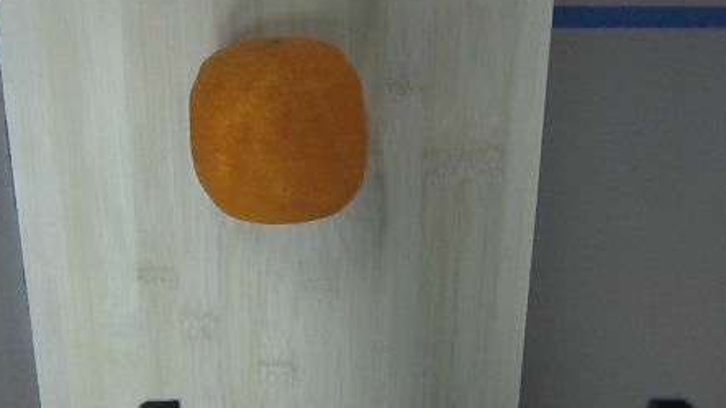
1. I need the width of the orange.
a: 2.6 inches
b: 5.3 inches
a
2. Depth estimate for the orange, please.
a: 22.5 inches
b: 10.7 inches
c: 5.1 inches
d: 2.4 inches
b
